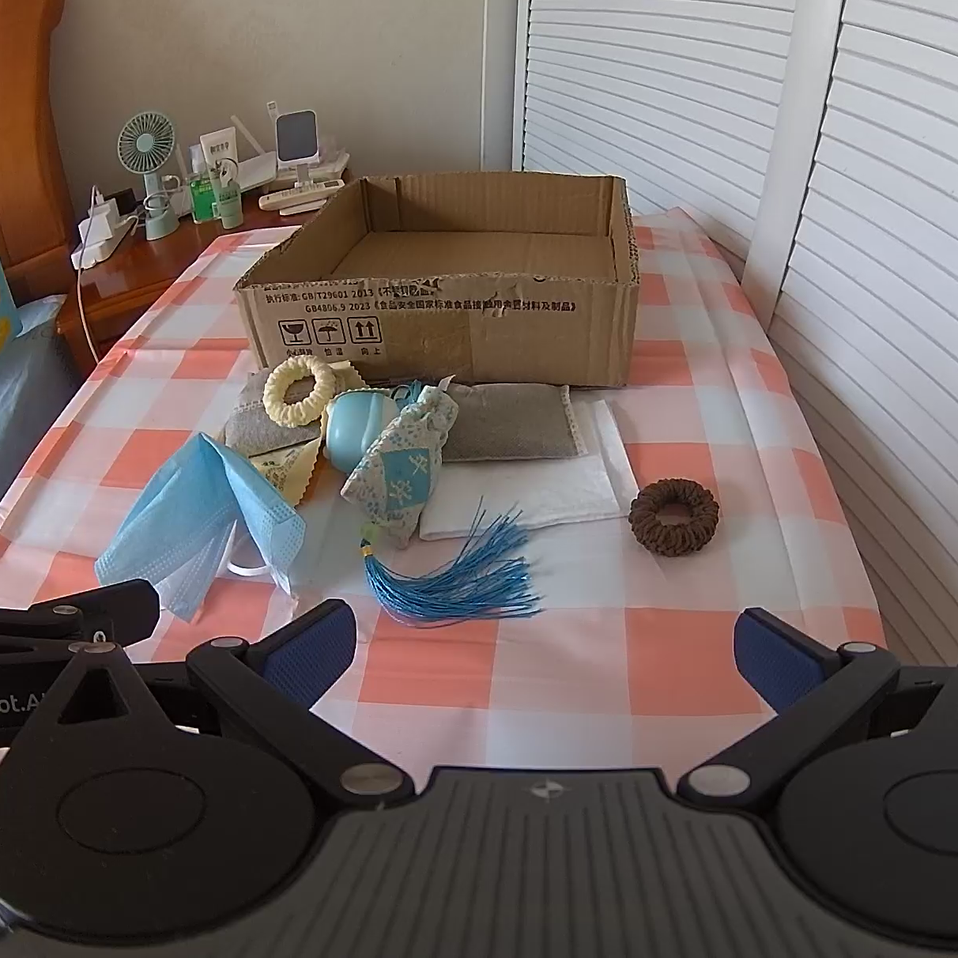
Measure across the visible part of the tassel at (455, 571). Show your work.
Real size ≈ 7.5 cm
Opposite edges: (371, 587), (525, 559)
Size in pixels = sqrt((525 - 371)^2 + (587 - 559)^2) = 157 px
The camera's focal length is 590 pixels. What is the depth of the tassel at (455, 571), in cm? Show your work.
Distance = focal length * real size / size in pixels = 590 * 7.5 / 157 = 28.2 cm
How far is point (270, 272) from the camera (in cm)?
36.7
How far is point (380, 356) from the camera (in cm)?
36.1
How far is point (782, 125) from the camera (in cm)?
40.4
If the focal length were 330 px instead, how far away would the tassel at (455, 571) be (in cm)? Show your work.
Distance = focal length * real size / size in pixels = 330 * 7.5 / 157 = 15.8 cm
